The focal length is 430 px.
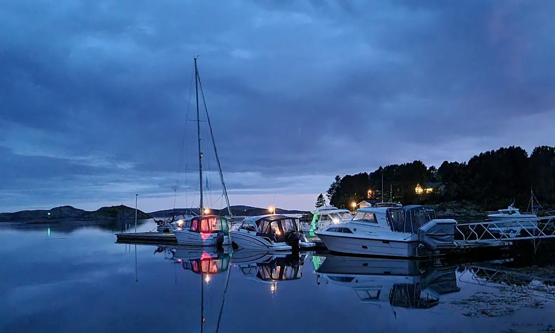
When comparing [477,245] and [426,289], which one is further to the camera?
[477,245]

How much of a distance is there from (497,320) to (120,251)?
28668mm

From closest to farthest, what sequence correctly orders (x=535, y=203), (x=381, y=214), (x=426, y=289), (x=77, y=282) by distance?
(x=426, y=289) < (x=77, y=282) < (x=381, y=214) < (x=535, y=203)

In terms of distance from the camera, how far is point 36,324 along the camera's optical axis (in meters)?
11.8

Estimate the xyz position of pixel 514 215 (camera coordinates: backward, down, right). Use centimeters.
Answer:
(-4362, 499, 2406)

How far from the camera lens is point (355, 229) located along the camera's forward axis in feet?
78.7

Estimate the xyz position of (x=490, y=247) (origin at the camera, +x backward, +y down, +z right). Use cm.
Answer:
(-2441, 457, 1204)

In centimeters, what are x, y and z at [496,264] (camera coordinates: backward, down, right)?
(-2003, 457, 1016)

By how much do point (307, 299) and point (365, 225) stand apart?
10.6 meters

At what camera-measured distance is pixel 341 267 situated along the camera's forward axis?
2069 centimetres

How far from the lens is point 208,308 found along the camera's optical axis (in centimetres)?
1286

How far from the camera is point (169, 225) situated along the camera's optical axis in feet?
160

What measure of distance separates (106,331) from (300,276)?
922cm

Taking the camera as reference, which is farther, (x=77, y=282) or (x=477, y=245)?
(x=477, y=245)

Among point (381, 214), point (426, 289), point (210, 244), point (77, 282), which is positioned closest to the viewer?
point (426, 289)

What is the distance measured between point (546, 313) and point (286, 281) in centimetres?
904

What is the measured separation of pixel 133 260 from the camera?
88.8 feet

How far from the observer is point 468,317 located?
1087 cm

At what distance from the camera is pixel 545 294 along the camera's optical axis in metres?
13.0

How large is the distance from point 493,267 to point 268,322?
12.8 metres

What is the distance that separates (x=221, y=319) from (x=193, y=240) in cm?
2252

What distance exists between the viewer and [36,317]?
41.3ft

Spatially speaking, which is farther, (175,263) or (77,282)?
(175,263)
